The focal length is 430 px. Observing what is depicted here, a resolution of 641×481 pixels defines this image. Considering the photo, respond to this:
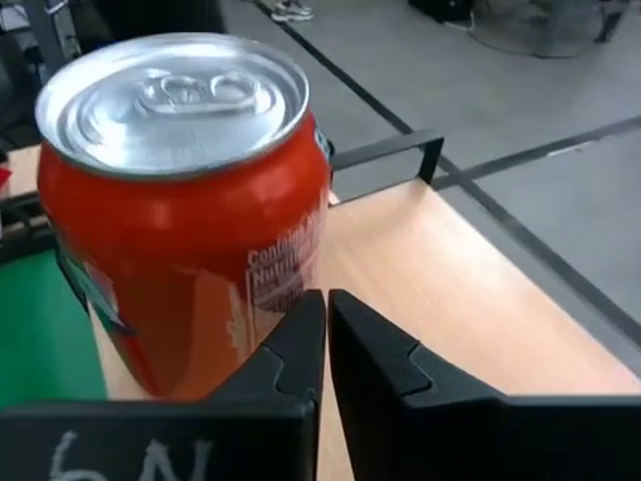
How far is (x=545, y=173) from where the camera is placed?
196.1cm

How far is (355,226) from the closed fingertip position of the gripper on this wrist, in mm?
132

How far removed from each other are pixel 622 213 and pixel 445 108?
0.938 m

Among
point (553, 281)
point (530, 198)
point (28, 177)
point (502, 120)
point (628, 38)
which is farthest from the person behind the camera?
point (628, 38)

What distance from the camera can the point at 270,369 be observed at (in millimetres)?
65

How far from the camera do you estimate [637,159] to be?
6.778 ft

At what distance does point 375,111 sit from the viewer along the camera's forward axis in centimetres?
223.3

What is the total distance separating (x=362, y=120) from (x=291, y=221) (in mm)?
2159

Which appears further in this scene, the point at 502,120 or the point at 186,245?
the point at 502,120

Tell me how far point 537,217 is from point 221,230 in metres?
1.886

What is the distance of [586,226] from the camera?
174.3 cm

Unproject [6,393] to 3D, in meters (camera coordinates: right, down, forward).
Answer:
(-0.232, 0.113, 0.302)

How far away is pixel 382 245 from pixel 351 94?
2256 millimetres

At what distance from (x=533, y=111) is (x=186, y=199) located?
2.574 metres

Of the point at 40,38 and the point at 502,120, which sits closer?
the point at 40,38

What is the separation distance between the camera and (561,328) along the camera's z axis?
0.668 ft

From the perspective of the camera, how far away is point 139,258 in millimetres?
93

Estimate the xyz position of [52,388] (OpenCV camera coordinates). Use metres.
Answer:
(-0.200, 0.110, 0.308)

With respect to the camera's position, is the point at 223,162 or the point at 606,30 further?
the point at 606,30

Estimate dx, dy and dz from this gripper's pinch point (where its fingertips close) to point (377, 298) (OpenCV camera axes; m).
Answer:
(0.023, 0.010, 0.096)

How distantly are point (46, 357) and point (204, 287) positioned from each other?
0.304 meters

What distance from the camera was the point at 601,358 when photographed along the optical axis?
0.194 m

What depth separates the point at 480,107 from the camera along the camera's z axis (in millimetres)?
2315

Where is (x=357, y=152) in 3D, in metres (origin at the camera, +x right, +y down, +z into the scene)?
(0.019, -0.046, 0.229)

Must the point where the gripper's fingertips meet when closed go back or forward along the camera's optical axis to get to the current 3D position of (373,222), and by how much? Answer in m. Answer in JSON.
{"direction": "forward", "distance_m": 0.132}

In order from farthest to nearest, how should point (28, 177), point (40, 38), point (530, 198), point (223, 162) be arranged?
1. point (530, 198)
2. point (40, 38)
3. point (28, 177)
4. point (223, 162)

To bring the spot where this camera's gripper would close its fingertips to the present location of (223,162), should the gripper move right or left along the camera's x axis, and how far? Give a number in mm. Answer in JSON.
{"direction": "left", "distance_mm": 23}
